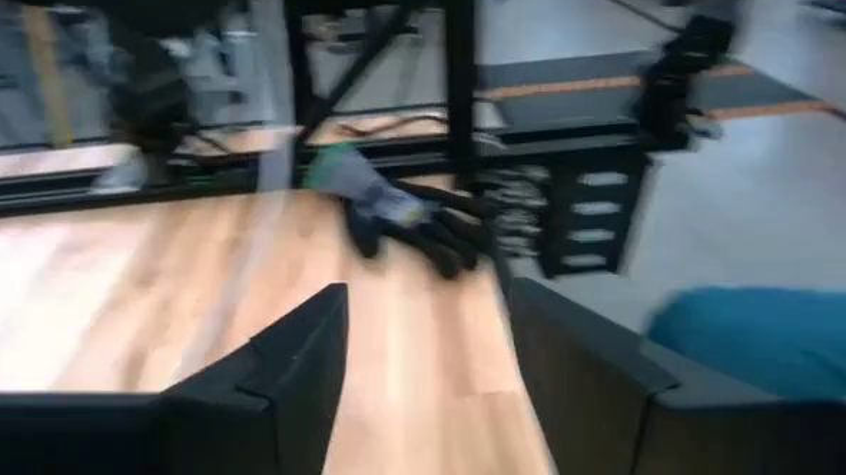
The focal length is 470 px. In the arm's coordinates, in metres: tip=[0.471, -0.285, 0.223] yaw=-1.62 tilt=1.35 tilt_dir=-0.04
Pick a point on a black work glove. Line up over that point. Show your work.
Black work glove: pixel (450, 239)
Where the gripper would land: below the picture
Gap right in the picture ≈ 0.032 m
Gap up in the picture ≈ 0.276 m
Picture right, in the arm's axes = (cos(yaw), sin(yaw)) = (cos(-1.62), sin(-1.62)) = (-0.049, -0.999)
Picture up, in the arm's axes = (-sin(yaw), cos(yaw)) = (0.999, -0.049)
Move = gap right × picture right + gap up × picture up = 0.032 × (-0.049, -0.999) + 0.276 × (0.999, -0.049) = (0.274, -0.045) m
New position = tip + move = (0.471, -0.285) + (0.274, -0.045) = (0.745, -0.330) m
Length of the move = √(0.274² + (-0.045)²) = 0.278 m
Lined up before the move (within 0.02 m)? 0.278 ≥ 0.02, so no
